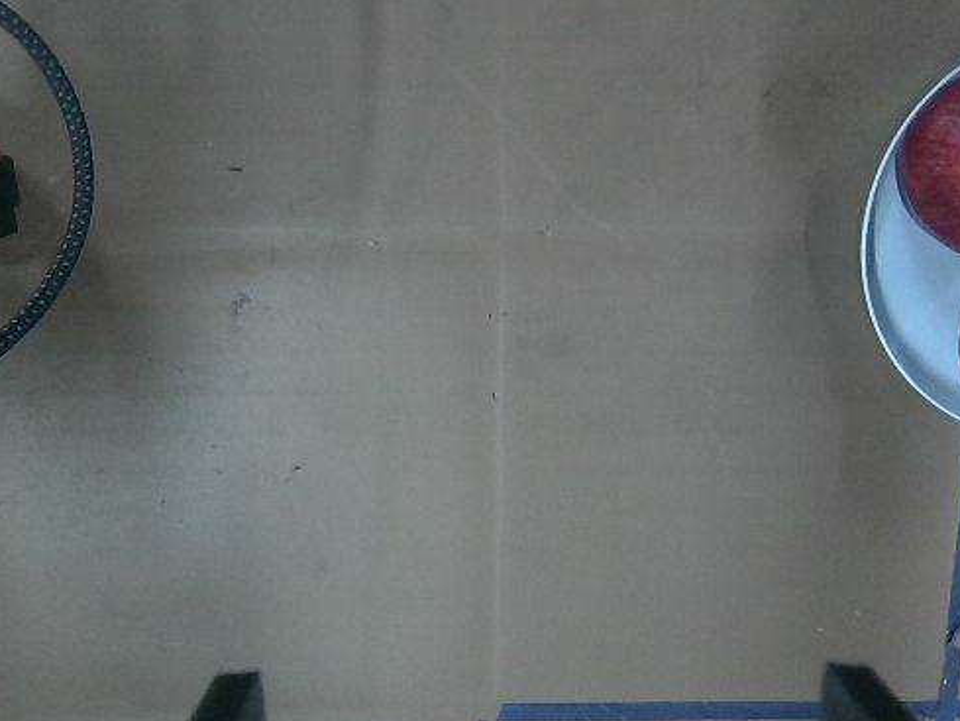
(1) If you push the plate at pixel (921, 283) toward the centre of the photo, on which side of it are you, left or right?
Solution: Right
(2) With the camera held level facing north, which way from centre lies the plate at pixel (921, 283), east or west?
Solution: East
